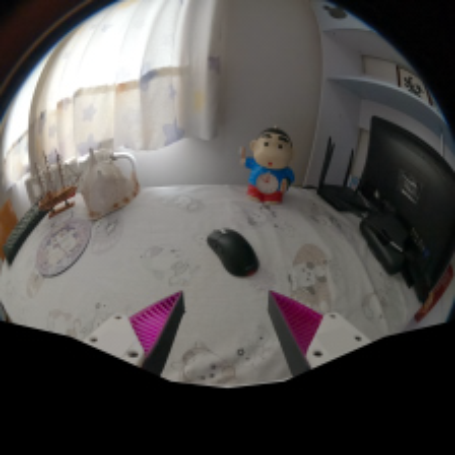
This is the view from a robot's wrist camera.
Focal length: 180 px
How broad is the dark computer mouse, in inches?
2.3
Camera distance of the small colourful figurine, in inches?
18.5
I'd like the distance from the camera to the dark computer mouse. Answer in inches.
12.7
